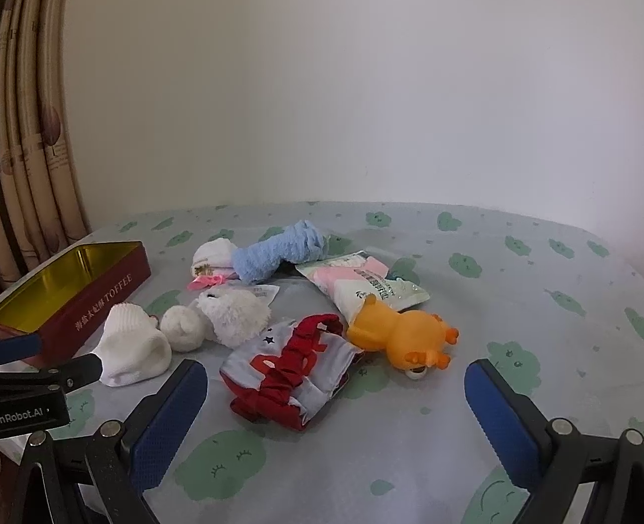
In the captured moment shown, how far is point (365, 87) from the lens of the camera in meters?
0.501

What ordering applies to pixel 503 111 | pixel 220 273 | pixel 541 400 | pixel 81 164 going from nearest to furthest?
pixel 541 400 < pixel 220 273 < pixel 503 111 < pixel 81 164

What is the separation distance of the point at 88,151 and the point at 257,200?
0.627 meters

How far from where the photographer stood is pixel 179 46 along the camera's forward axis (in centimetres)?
51.8

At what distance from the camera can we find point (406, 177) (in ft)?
1.858

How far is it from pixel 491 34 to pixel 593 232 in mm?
476

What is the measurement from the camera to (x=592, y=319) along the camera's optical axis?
0.783 feet

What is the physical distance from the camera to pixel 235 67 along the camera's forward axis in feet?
1.733

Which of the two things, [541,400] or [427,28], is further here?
[427,28]

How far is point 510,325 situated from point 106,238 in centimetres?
78.4

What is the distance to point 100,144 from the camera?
26.91 inches

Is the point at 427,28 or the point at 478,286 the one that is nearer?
the point at 478,286

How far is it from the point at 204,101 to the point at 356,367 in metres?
0.627

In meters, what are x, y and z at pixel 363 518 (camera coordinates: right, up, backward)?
(0.021, -0.139, -0.123)

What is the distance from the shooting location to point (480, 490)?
0.408 ft

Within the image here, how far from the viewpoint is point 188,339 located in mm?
250

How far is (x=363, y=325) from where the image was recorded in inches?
8.93

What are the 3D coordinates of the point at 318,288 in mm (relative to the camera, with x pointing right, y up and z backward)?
(-5, -30, -348)

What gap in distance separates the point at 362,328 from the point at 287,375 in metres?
0.072

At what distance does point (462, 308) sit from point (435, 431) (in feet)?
0.503

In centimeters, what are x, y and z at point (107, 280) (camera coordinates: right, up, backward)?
(-26.9, -2.0, -31.6)

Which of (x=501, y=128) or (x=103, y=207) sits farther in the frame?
(x=103, y=207)

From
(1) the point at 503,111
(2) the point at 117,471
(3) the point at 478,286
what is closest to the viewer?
(2) the point at 117,471
